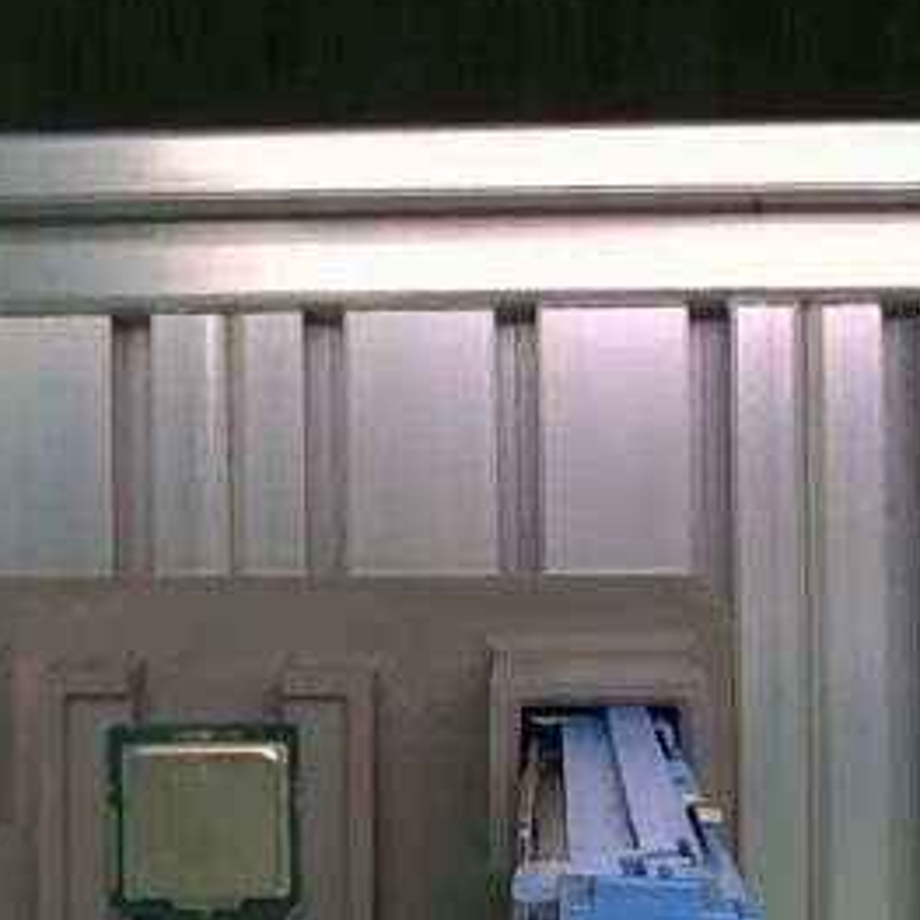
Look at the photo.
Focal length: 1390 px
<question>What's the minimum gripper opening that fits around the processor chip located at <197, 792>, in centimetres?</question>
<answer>Somewhere near 3.5 centimetres.</answer>
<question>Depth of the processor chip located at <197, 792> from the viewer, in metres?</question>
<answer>Roughly 0.264 metres from the viewpoint.</answer>
